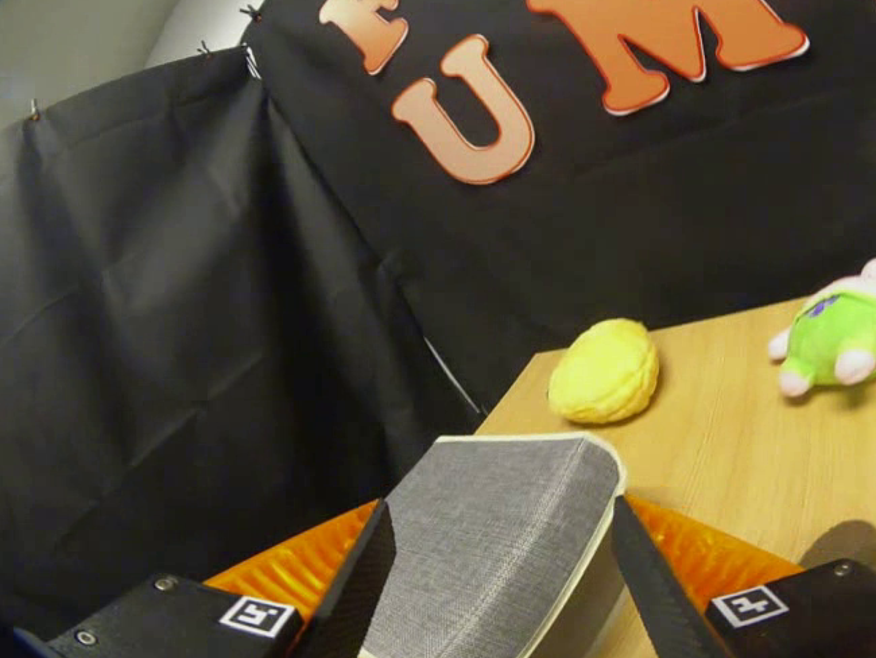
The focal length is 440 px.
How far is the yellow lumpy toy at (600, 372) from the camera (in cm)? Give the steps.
Actual size ≈ 14.8 cm
Edges: (551, 372), (659, 372)
Size in the image = 659 - 551 = 108 px
Distance = focal length * actual size / size in the image = 440 * 14.8 / 108 = 60.3 cm
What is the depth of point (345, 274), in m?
1.050
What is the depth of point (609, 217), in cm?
77.9
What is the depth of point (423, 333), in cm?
121.3
